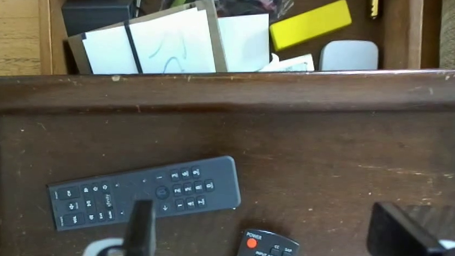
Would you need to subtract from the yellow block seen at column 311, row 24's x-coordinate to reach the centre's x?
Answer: yes
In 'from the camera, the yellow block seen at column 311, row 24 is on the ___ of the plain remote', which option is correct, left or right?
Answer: right
